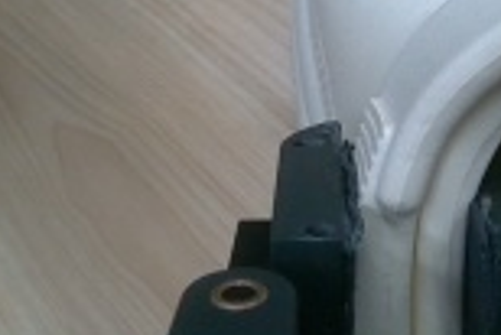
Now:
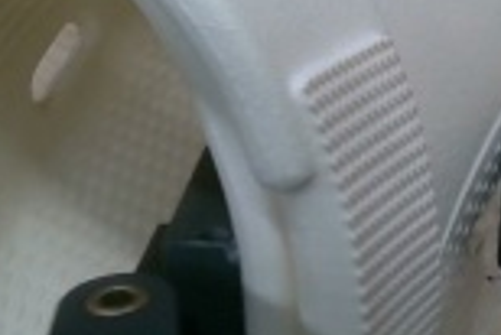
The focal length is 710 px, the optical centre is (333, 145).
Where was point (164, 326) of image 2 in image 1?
on the gripper
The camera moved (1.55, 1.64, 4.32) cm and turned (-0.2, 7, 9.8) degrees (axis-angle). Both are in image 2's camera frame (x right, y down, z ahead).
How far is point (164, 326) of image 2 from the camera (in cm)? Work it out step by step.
In image 1: it moves with the camera, so can't triangulate
Depth by eye ≈ 6.5 cm
